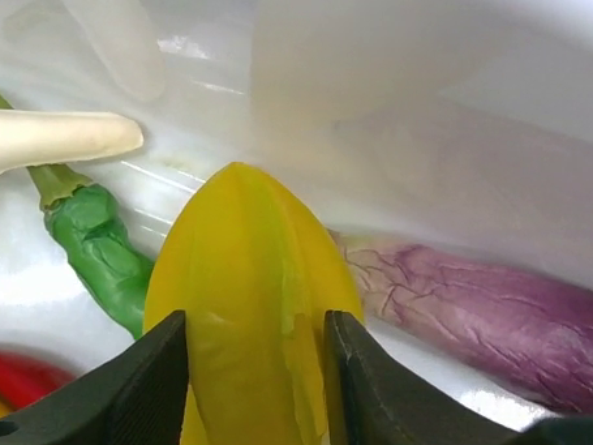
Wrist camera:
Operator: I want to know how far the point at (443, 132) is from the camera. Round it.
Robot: Around 0.20 m
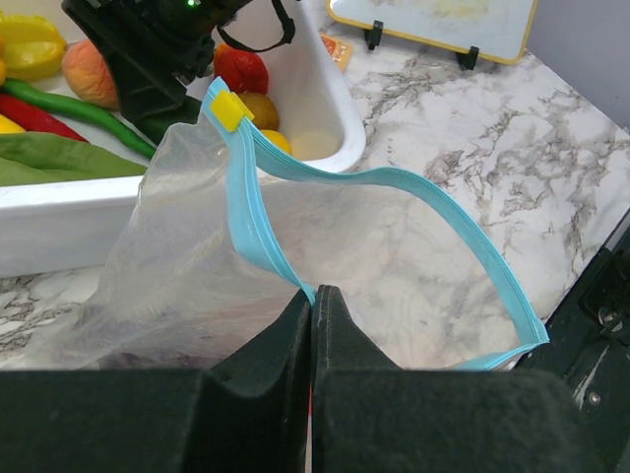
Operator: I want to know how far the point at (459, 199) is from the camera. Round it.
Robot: Around 0.50 m
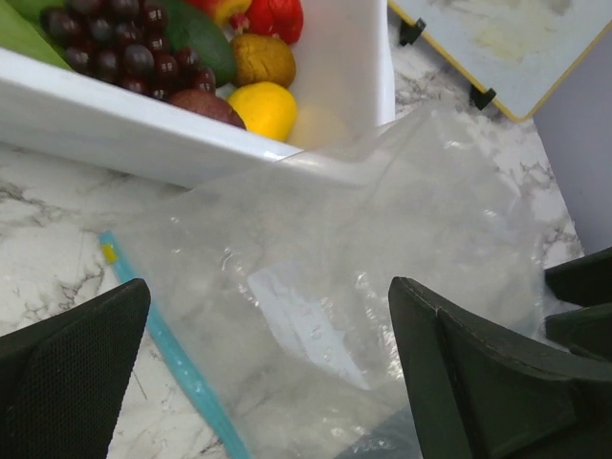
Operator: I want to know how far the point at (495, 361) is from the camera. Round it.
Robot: Around 0.08 m
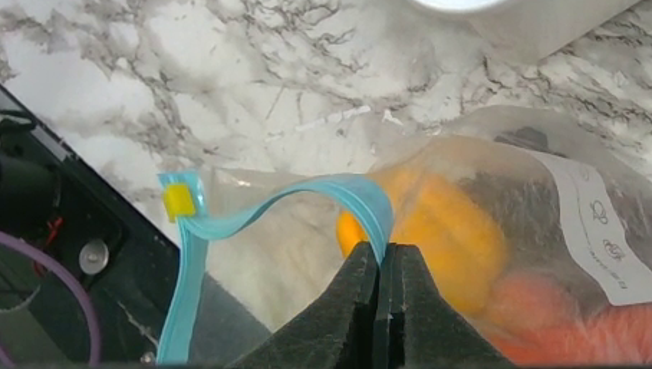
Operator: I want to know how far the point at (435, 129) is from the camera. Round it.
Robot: Around 0.43 m
